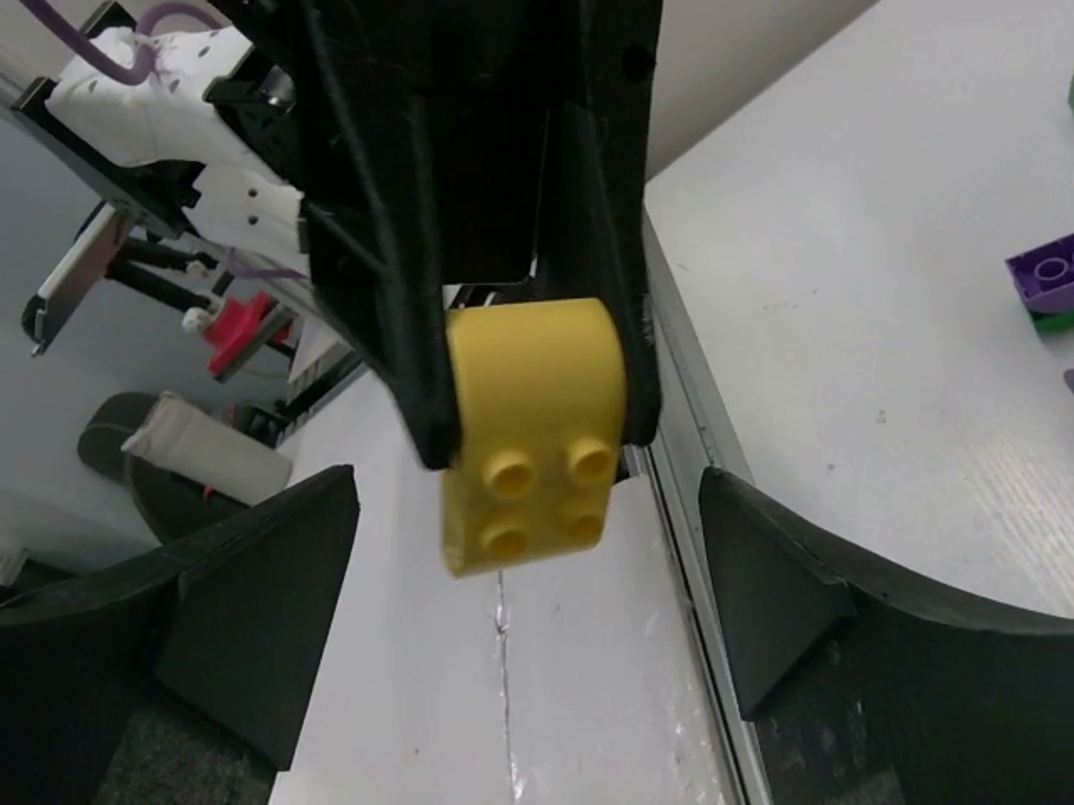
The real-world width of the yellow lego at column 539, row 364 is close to 30 millimetres.
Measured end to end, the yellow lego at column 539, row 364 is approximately 54 millimetres.
